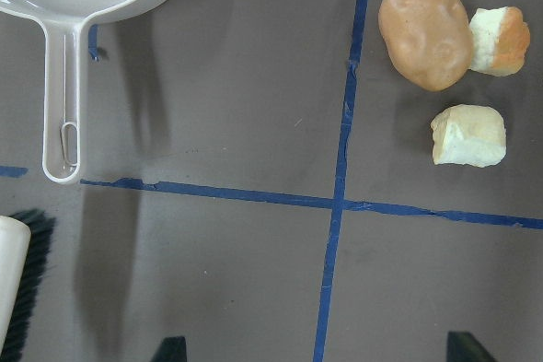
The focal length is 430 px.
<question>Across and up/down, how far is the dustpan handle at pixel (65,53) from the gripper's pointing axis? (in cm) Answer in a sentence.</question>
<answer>In the gripper's frame, pointing the fingers straight at the dustpan handle at pixel (65,53) calls for a shift of 18.2 cm to the left and 14.4 cm up.</answer>
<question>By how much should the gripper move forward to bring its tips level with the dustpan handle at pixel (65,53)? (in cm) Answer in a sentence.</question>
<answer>Projected onto the approach axis, the distance from the fingertips to the dustpan handle at pixel (65,53) comes to 19.2 cm.</answer>
